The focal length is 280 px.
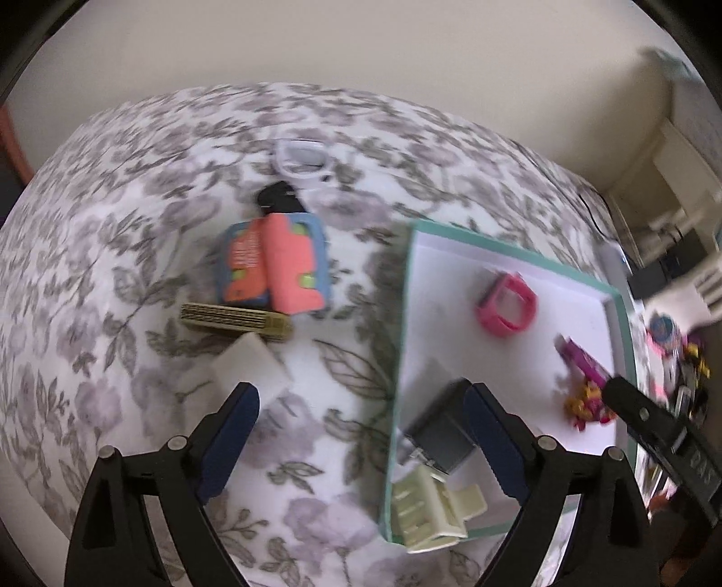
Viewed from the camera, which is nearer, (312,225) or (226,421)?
(226,421)

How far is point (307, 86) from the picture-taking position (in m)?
0.347

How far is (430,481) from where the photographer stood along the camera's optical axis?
13.8 cm

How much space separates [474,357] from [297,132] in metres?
0.315

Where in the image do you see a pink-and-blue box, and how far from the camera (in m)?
(275, 269), 0.176 m

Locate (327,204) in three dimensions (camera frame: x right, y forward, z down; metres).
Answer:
(-0.030, 0.243, -0.098)

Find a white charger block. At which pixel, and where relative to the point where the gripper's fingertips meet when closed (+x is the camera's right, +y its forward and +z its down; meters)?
(250, 368), offset (-0.065, 0.024, 0.000)

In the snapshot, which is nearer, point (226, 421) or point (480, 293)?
point (226, 421)

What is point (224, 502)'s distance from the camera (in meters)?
0.137

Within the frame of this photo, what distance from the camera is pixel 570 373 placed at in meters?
0.210

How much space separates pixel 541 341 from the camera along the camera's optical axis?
21.8 centimetres

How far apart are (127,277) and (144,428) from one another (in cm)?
13.6

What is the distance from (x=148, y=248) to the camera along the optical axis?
0.656 feet

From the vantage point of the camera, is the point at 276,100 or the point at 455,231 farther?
the point at 276,100

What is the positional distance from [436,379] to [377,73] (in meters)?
0.464

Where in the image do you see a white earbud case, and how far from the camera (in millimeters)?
(302,156), 248 millimeters

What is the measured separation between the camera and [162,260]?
0.198 metres

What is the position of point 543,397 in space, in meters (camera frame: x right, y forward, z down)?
(0.162, 0.197, 0.077)

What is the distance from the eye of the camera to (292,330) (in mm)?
194

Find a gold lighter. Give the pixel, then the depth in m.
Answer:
(234, 319), 0.171 m

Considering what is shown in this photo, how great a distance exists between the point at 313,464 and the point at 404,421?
0.068 meters
